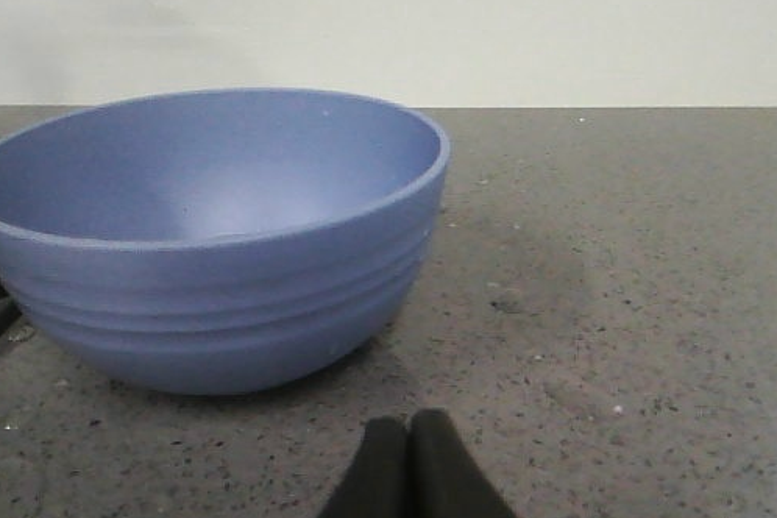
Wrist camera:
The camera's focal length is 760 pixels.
Query: left/right distance from the fingertips to the periwinkle bowl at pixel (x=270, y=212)
Measure in centimetres. Round it.
Result: 6 centimeters to the left
Query: how far in front of the tool tip is the periwinkle bowl, along the approach
Measure in centimetres. Round it.
Result: 21 centimeters
